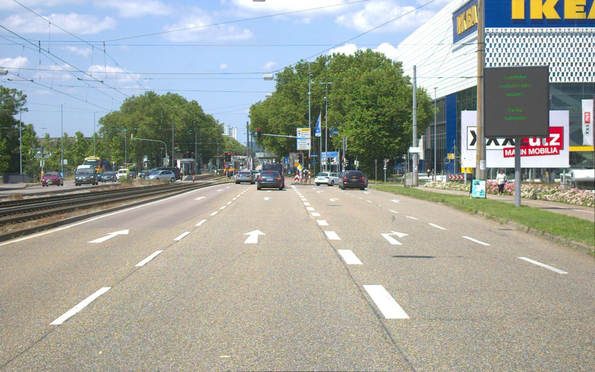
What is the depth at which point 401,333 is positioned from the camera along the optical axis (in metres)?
9.72

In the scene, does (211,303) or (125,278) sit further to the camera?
(125,278)

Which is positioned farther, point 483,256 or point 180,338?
point 483,256

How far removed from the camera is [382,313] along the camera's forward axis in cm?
1098

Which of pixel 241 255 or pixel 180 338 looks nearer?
pixel 180 338

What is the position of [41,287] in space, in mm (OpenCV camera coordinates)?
(-3155, 1302, 13203)

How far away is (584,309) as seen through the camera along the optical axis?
11.6 m

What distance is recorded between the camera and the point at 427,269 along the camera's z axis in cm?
1579

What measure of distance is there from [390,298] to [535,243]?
1100cm

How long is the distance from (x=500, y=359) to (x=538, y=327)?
1757mm

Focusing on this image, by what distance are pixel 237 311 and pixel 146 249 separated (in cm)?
841

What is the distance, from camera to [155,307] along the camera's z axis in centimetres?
1138

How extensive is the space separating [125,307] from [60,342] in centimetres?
222

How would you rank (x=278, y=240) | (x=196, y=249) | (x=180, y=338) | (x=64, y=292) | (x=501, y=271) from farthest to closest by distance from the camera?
(x=278, y=240), (x=196, y=249), (x=501, y=271), (x=64, y=292), (x=180, y=338)

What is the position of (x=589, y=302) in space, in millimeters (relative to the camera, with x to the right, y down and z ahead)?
(3397, 1373, 12257)

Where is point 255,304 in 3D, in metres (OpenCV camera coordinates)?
(-0.43, 1.32, 11.61)

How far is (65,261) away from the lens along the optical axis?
16883 millimetres

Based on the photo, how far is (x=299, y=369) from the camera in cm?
792

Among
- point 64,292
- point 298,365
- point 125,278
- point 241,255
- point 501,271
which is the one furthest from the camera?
point 241,255

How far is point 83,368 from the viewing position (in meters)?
8.07

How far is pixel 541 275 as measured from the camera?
1534cm

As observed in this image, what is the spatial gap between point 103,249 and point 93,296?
23.4 feet

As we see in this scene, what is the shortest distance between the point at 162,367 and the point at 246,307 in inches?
137
